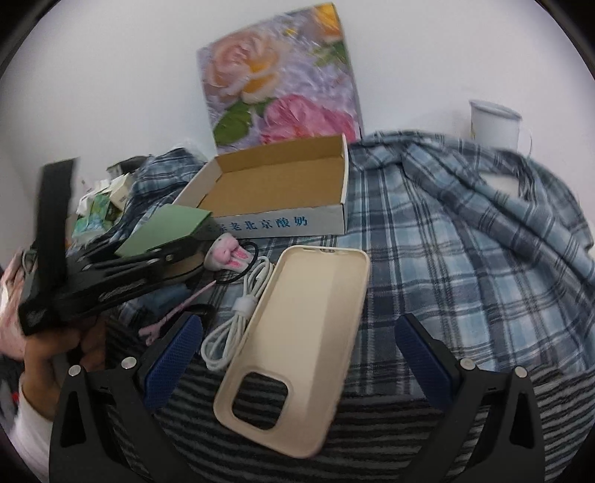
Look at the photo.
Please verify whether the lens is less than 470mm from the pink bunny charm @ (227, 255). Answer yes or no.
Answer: Yes.
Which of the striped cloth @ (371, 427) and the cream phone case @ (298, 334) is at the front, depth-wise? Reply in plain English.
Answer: The striped cloth is closest.
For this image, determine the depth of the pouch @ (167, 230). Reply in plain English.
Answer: Looks like 202mm.
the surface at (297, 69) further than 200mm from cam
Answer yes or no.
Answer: Yes.
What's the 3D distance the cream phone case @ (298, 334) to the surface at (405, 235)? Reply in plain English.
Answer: 141mm
